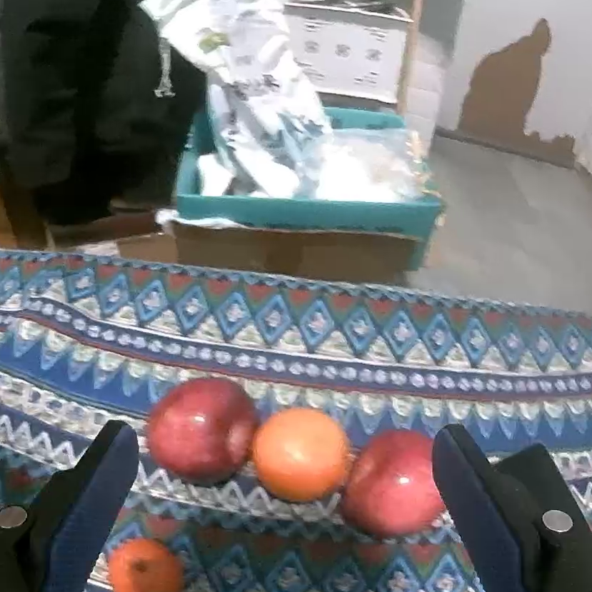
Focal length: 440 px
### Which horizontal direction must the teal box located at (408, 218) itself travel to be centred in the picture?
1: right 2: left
2: left

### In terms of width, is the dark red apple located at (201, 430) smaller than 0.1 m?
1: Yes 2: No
1: Yes

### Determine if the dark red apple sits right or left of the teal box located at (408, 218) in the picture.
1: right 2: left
2: left

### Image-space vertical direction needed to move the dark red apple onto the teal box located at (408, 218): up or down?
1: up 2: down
1: up

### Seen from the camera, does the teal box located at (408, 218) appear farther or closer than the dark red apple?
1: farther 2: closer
1: farther

